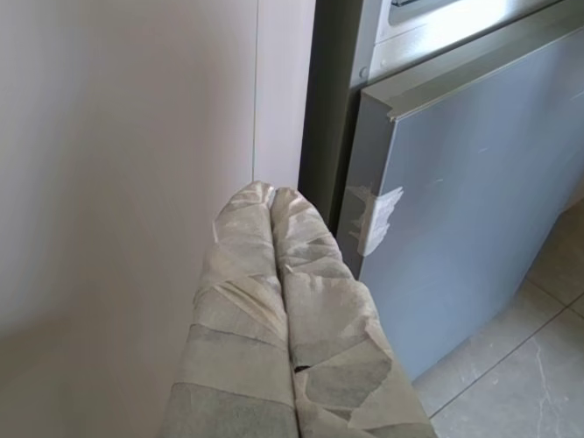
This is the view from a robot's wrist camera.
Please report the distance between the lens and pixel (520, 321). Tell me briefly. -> Looks like 1360 mm.
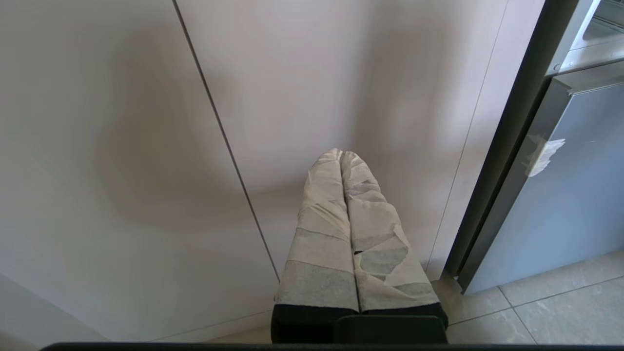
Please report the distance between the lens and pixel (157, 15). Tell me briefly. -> Looks like 351 mm.
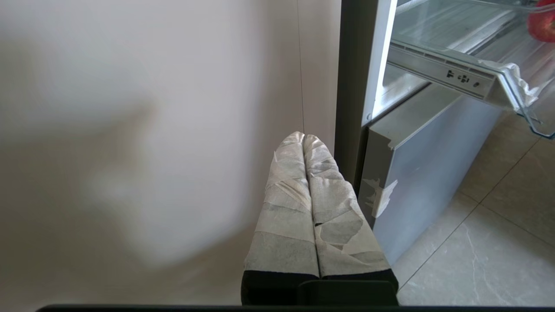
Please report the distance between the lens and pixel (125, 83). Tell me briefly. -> Looks like 210 mm.
